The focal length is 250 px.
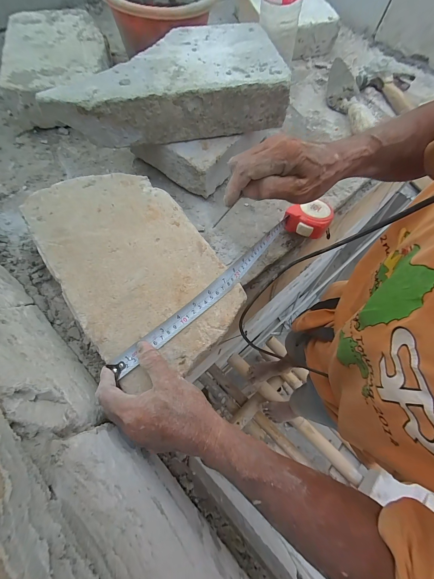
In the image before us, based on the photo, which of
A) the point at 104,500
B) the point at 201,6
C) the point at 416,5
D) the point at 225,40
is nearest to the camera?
the point at 104,500

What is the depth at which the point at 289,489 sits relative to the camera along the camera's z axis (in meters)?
0.232

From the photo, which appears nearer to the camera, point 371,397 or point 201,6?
point 371,397

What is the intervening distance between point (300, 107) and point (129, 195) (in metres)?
0.526

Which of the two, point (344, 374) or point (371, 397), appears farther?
point (344, 374)

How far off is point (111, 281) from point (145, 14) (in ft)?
1.707

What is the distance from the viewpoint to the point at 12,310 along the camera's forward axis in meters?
0.285

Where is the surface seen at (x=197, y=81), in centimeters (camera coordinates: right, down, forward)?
(-3.0, -32.0, 38.1)

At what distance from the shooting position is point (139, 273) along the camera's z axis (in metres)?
0.336

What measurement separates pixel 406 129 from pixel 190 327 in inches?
14.00

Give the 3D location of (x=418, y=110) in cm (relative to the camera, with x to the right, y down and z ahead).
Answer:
(25.3, -22.4, 31.0)

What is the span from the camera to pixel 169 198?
1.279ft

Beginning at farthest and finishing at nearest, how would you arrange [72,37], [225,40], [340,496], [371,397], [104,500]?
[72,37], [225,40], [371,397], [340,496], [104,500]

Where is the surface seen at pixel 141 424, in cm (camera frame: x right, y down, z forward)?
(-7.1, 12.6, 23.2)

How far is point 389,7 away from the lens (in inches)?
27.66

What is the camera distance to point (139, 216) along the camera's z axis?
371mm

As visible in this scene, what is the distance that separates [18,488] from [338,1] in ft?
4.821

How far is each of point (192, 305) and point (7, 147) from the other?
0.559m

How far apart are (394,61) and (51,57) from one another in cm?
91.1

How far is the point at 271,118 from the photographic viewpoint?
43.6 centimetres

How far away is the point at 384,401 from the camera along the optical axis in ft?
0.824

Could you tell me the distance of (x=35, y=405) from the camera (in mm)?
190

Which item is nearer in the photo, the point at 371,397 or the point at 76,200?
the point at 371,397
